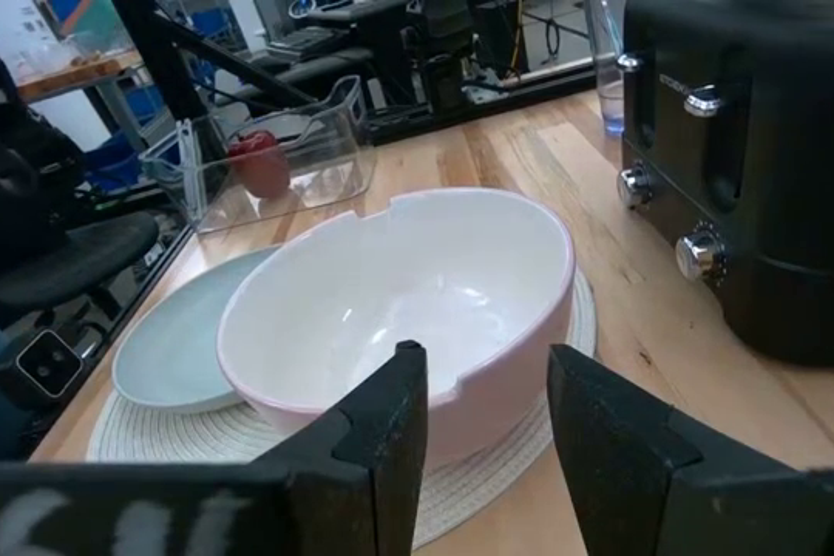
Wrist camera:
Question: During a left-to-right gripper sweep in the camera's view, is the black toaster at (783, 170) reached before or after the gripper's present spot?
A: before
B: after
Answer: B

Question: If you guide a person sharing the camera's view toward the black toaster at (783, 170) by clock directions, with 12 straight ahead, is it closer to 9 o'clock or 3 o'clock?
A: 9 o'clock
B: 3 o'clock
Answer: B

